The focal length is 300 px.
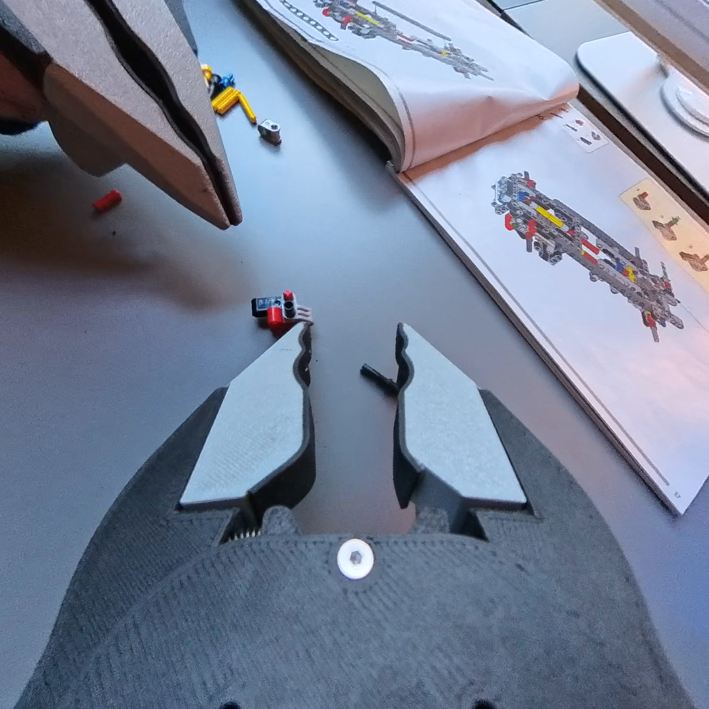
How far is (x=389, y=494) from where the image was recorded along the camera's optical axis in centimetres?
14.6

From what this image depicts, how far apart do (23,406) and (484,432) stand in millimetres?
192

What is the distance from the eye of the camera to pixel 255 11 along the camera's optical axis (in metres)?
0.235

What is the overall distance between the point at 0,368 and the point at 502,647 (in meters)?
0.210

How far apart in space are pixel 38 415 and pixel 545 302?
277 millimetres

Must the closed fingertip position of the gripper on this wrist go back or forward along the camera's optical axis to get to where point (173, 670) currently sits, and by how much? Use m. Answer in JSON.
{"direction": "back", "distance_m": 0.114}

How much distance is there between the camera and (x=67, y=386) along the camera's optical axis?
0.457 feet

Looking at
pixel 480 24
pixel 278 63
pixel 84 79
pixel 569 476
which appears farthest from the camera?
pixel 480 24

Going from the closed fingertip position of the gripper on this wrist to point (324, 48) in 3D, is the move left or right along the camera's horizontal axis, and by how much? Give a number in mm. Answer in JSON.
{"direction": "left", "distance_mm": 20}

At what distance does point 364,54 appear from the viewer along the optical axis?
200 millimetres

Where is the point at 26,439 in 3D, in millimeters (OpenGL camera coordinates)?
(-144, -37, -130)

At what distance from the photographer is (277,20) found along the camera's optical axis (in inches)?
8.56

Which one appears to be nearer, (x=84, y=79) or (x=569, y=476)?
(x=569, y=476)

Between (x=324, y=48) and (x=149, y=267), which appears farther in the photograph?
(x=324, y=48)

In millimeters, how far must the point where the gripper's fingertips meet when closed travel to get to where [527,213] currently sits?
161

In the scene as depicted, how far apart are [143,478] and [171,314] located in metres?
0.114

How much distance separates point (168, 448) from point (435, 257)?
178 millimetres

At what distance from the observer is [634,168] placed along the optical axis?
243 millimetres

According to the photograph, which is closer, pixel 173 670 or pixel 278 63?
pixel 173 670

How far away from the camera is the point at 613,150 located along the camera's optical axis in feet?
0.807

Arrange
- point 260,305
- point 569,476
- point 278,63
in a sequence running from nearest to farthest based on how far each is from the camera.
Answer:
1. point 569,476
2. point 260,305
3. point 278,63

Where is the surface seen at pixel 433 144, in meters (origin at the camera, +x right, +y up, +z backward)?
(0.053, 0.140, -0.199)

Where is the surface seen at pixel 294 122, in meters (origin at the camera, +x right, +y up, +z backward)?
(-0.043, 0.165, -0.211)

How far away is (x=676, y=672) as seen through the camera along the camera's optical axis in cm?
13.9

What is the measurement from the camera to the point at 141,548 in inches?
2.14

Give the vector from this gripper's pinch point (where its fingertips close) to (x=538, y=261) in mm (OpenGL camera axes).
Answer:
(124, 48, -47)

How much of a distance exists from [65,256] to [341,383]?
161 millimetres
